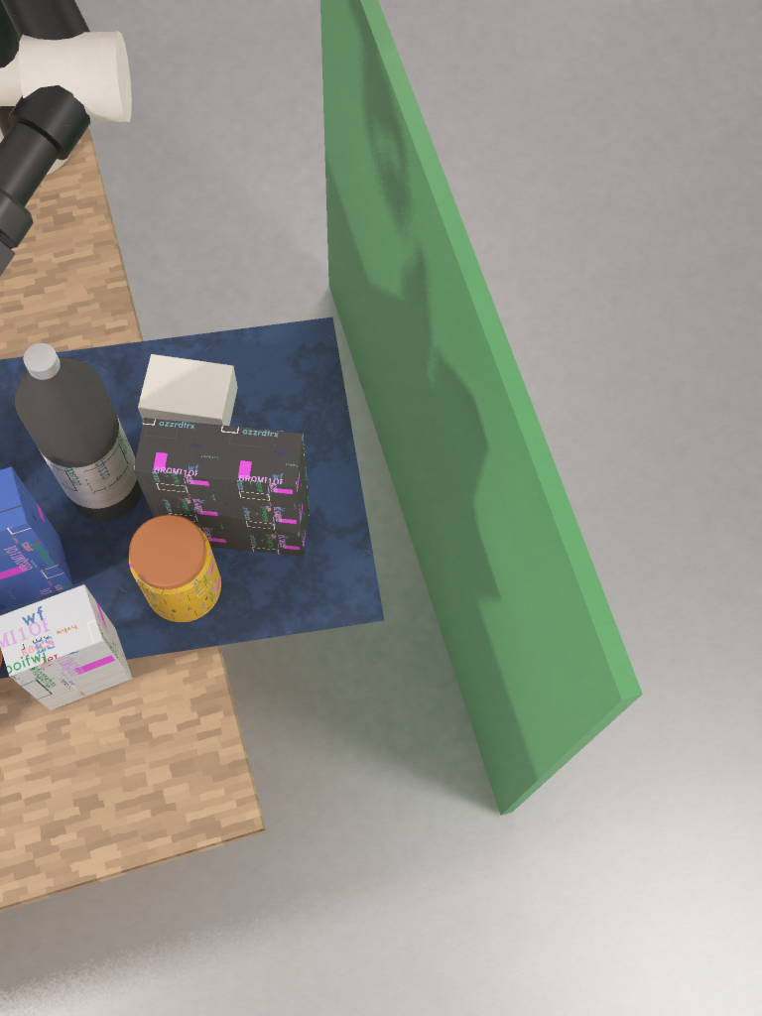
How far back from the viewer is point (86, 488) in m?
1.246

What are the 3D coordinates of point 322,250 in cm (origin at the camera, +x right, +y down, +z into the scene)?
(-11.3, -50.0, 223.2)

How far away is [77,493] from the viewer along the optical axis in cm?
126.3

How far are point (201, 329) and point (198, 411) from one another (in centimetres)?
87.1

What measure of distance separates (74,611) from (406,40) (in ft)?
5.689

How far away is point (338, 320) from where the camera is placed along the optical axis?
7.139 feet

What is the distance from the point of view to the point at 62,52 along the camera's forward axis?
41.38 inches

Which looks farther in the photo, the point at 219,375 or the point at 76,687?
the point at 219,375

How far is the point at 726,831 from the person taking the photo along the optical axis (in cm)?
184.9

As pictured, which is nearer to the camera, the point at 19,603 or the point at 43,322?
the point at 19,603

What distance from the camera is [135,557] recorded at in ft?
3.890

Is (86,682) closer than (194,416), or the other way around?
(86,682)

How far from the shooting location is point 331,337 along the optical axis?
1434 millimetres

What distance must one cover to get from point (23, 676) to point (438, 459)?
2.197 feet

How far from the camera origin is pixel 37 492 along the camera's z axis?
134.9cm

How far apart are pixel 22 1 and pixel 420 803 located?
129.5 centimetres

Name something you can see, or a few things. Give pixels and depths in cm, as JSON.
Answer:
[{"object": "bottle", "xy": [77, 433], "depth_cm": 112.7}, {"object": "box", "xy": [63, 648], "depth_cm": 111.4}]

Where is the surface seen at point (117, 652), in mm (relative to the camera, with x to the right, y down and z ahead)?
(-278, 152, 1213)
